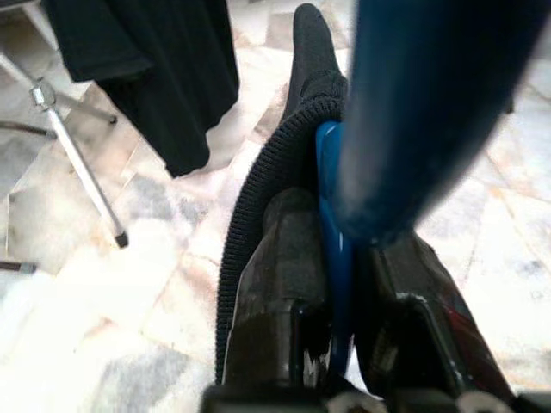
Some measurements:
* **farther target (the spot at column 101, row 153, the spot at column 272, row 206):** spot at column 101, row 153
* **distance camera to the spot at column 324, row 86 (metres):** 0.110
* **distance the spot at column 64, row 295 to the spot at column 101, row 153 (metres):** 0.442
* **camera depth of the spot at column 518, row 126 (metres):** 0.929
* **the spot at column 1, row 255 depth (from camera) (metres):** 0.917
